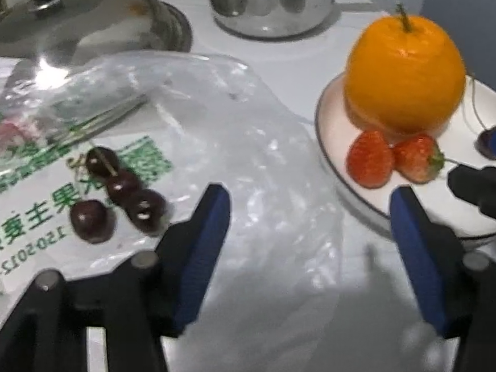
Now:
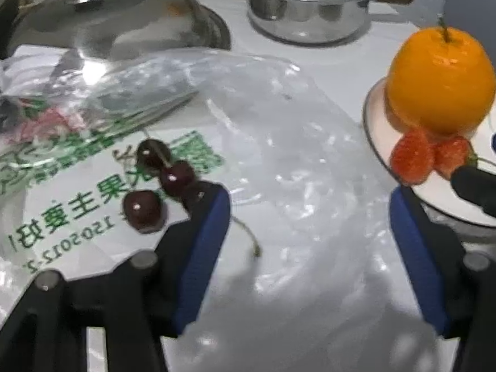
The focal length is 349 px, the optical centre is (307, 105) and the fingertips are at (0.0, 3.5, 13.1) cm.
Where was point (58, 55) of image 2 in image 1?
[11, 66]
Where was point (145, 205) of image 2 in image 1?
[90, 215]
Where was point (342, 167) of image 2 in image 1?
[288, 173]
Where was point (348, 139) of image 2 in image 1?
[293, 142]
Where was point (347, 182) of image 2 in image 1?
[291, 189]
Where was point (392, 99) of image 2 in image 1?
[349, 95]
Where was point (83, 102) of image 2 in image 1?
[36, 111]
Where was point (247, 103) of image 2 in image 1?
[195, 105]
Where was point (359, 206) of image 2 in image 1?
[307, 214]
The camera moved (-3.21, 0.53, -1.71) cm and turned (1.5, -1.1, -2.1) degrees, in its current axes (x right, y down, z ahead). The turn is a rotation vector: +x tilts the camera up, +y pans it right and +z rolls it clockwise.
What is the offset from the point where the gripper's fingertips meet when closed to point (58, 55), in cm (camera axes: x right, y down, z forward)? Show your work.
Same point in image 1: (11, 66)
Lens distortion: too large to triangulate
Estimated depth ~ 22.6 cm
Right of the camera ~ -19.9 cm
Down from the camera ~ -4.0 cm
From the fingertips = (right, down, depth) - fingertips = (-19.9, -4.0, 22.6) - (0.0, 3.5, 13.1) = (-19.9, -7.5, 9.5) cm
Would closing now pinch that exact spot? no
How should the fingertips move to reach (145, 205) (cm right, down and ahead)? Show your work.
Same point in image 1: (90, 215)
Lens distortion: too large to triangulate
Estimated depth ~ 19.7 cm
Right of the camera ~ -10.2 cm
Down from the camera ~ 6.3 cm
From the fingertips = (right, down, depth) - fingertips = (-10.2, 6.3, 19.7) - (0.0, 3.5, 13.1) = (-10.2, 2.8, 6.6) cm
Would closing now pinch that exact spot? no
